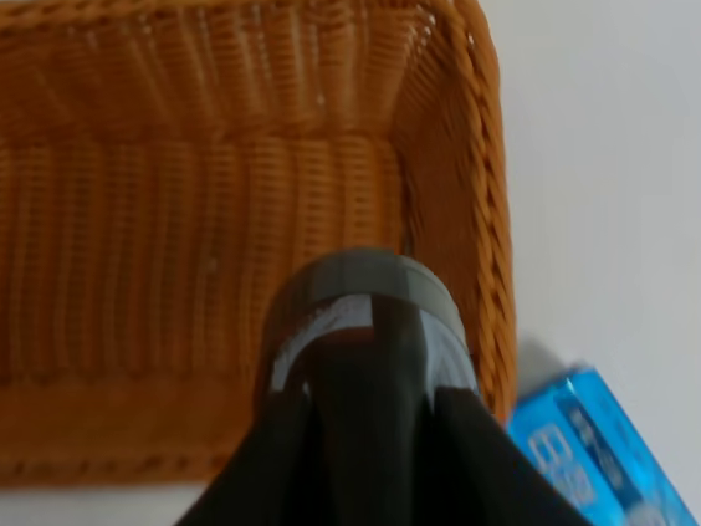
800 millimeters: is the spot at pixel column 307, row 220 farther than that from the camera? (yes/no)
No.
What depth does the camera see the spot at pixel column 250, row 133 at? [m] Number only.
0.367
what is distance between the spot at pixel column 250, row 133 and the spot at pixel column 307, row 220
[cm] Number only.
5.2
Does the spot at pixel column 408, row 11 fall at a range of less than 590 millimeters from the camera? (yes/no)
Yes.
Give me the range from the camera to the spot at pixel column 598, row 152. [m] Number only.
0.364
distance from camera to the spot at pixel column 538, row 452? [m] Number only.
0.096
